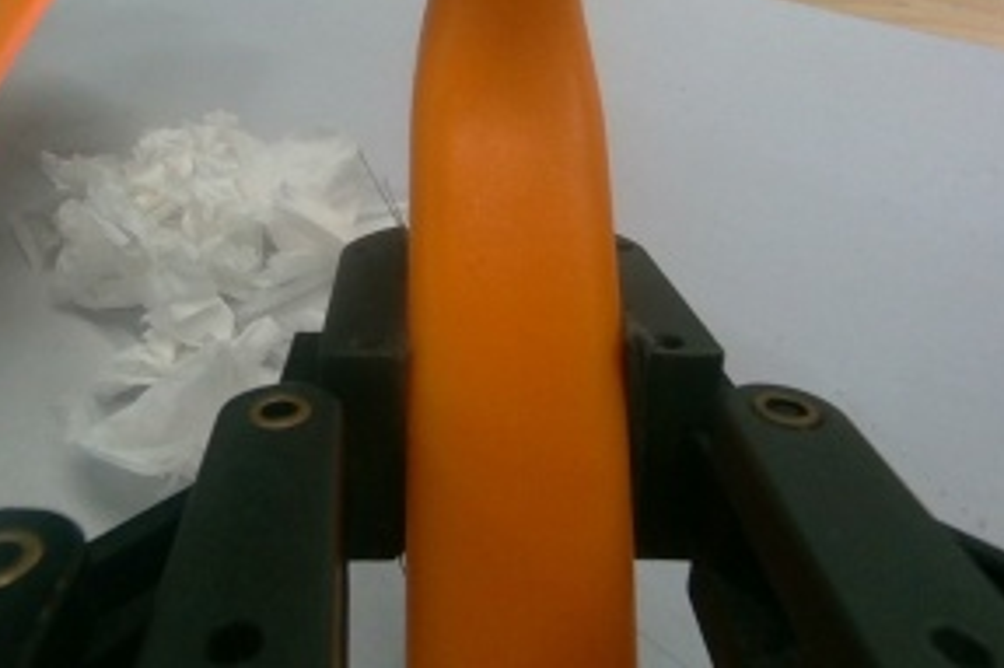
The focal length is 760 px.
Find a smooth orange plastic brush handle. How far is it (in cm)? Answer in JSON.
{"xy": [519, 466], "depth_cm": 7.5}
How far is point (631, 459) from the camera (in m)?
0.080
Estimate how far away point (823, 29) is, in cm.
34.1
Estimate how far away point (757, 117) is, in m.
0.297
